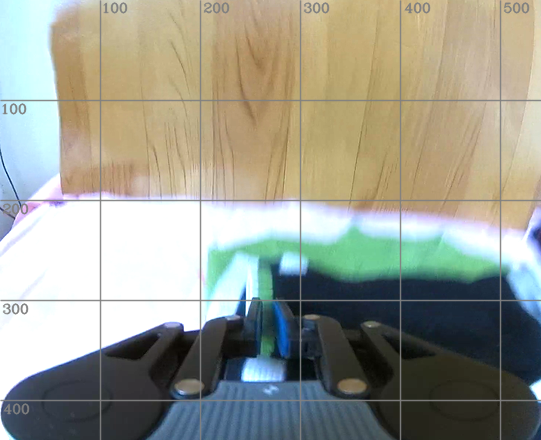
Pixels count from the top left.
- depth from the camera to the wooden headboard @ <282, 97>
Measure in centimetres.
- 29.3 cm.
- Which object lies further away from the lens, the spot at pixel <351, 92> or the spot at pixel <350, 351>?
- The spot at pixel <351, 92>.
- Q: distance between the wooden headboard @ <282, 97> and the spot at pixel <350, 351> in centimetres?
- 28.2 cm.
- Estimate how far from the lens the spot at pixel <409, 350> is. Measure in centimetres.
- 7.0 cm.
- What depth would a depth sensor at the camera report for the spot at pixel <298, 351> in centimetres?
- 9.8 cm.
